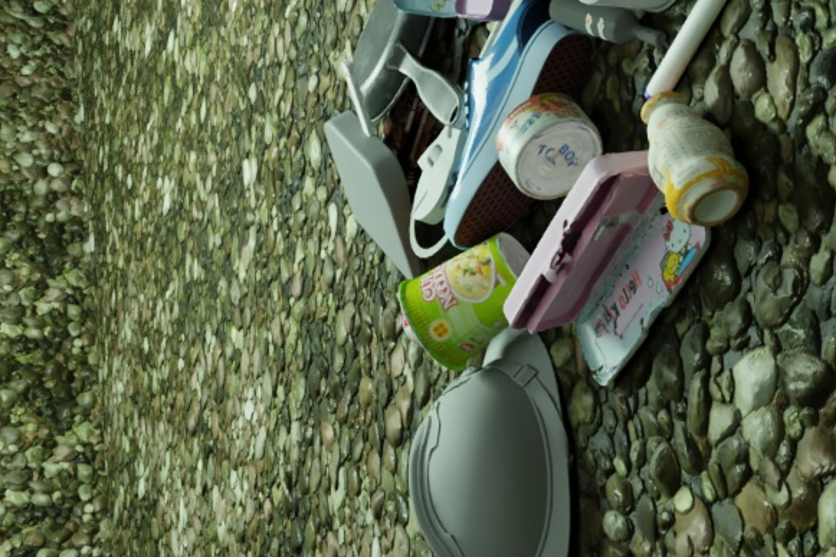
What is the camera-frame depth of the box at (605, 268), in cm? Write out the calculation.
Opposite edges: (646, 152), (530, 332)
Physical size across the line of sight ≈ 17.1 cm
Size in the image = √((646 - 530)² + (332 - 152)²) = 214 px
Focal length ≈ 1320 px
Depth = focal length × physical size / size in the image = 1320 × 17.1 / 214 = 105.5 cm
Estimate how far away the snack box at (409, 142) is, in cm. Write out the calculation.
Opposite edges: (408, 80), (409, 194)
Physical size across the line of sight ≈ 12.9 cm
Size in the image = √((409 - 408)² + (194 - 80)²) = 114 px
Depth = focal length × physical size / size in the image = 1320 × 12.9 / 114 = 149.4 cm
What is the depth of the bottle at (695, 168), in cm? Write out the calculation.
Opposite edges: (657, 96), (721, 224)
Physical size across the line of sight ≈ 10.6 cm
Size in the image = √((721 - 657)² + (224 - 96)²) = 143 px
Depth = focal length × physical size / size in the image = 1320 × 10.6 / 143 = 97.8 cm
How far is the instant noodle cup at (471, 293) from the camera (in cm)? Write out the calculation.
Opposite edges: (401, 316), (528, 253)
Physical size across the line of sight ≈ 13.0 cm
Size in the image = √((528 - 401)² + (316 - 253)²) = 142 px
Depth = focal length × physical size / size in the image = 1320 × 13.0 / 142 = 120.8 cm
